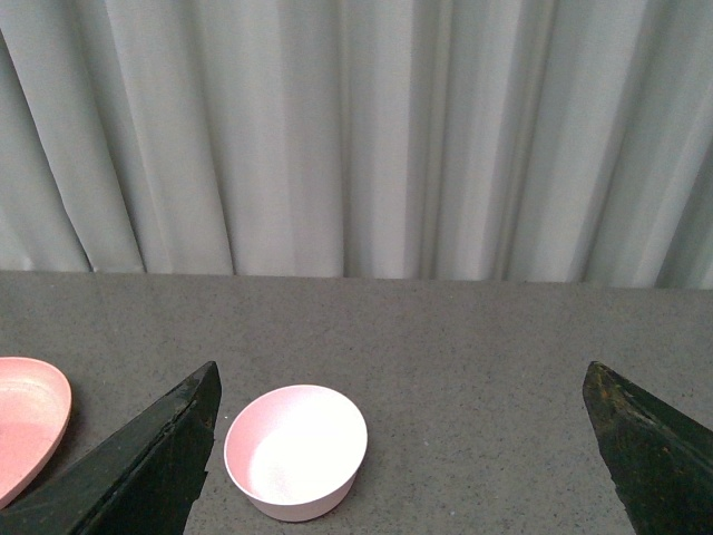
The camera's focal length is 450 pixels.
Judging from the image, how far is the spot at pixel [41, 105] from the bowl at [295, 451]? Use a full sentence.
The spot at pixel [41, 105] and the bowl at [295, 451] are 20.2 in apart.
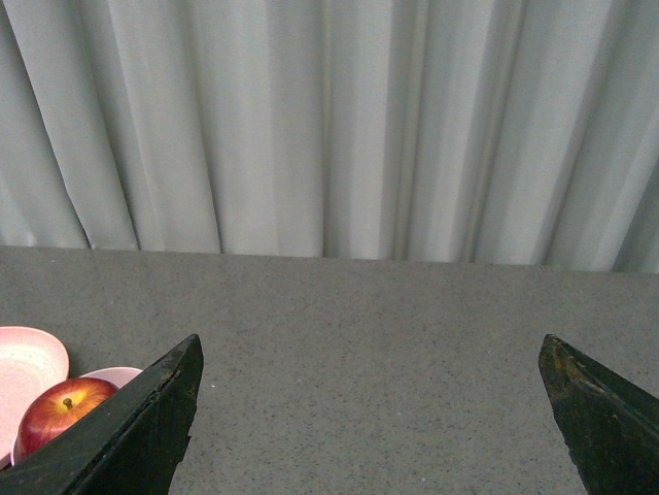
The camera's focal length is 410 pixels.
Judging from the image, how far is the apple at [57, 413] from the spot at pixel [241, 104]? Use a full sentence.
The apple at [57, 413] and the spot at pixel [241, 104] are 16.6 in apart.
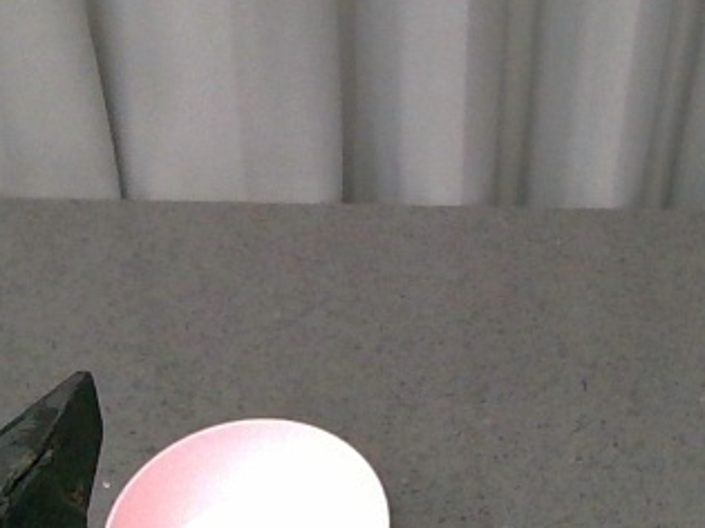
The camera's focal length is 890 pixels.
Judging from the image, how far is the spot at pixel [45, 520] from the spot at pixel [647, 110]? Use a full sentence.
The spot at pixel [45, 520] and the spot at pixel [647, 110] are 24.8 in apart.
